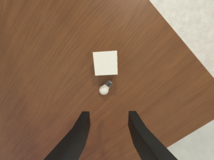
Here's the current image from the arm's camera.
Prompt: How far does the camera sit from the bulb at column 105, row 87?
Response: 8.1 inches

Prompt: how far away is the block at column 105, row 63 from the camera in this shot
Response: 6.5 inches

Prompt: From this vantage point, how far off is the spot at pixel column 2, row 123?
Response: 11.1 inches

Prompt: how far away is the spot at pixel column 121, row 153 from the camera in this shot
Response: 11.6 inches

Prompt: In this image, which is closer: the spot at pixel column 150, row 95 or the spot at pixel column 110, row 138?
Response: the spot at pixel column 150, row 95

